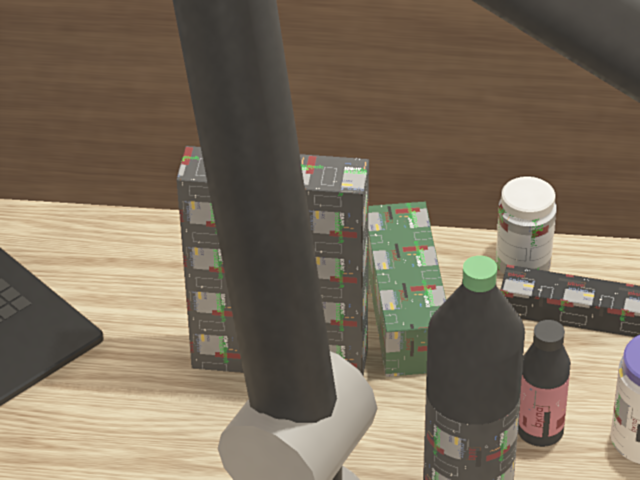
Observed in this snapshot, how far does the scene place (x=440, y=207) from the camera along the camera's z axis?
2.68 m

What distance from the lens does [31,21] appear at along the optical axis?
2548 millimetres

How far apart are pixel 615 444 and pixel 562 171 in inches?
25.37

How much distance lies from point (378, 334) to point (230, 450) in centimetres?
35.9

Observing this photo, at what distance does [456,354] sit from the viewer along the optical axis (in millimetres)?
1821

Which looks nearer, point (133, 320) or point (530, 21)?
point (530, 21)

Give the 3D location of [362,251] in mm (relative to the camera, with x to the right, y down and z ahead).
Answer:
(41, 11, 1998)

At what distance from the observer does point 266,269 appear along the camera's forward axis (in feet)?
5.61

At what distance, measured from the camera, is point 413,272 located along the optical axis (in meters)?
2.15

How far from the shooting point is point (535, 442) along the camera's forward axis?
205.4 cm

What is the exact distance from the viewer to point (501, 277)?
223.9 cm

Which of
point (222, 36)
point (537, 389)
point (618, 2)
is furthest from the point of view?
point (537, 389)

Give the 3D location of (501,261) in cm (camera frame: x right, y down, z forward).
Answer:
(19.7, 2.3, 222.7)

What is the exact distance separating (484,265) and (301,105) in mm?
832

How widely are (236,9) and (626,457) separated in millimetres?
722

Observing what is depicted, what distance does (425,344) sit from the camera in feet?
6.90

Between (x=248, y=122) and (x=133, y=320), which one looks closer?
(x=248, y=122)
